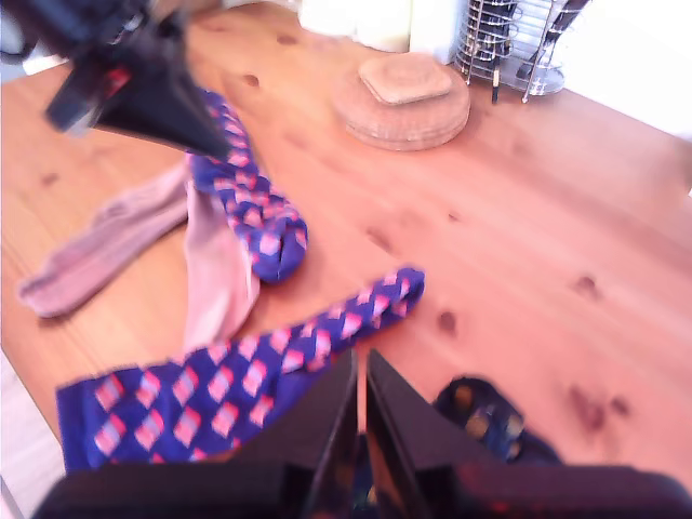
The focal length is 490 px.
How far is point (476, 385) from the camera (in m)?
0.38
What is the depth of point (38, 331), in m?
0.43
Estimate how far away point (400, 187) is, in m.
0.57
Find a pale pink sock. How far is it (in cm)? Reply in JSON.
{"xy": [222, 281], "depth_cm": 44.8}
